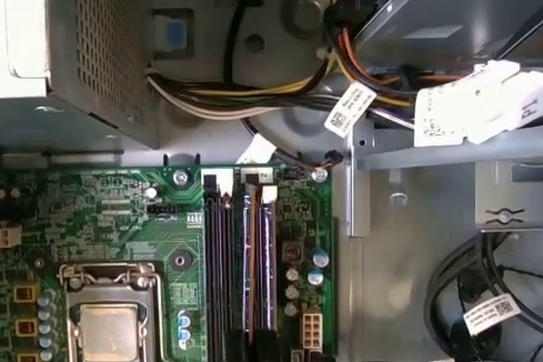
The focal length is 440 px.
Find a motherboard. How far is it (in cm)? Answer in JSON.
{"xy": [26, 291], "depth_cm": 22.7}
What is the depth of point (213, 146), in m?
0.236
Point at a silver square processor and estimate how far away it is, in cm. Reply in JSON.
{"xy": [109, 340], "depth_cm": 23.0}
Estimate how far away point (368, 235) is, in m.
0.246
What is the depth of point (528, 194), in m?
0.185
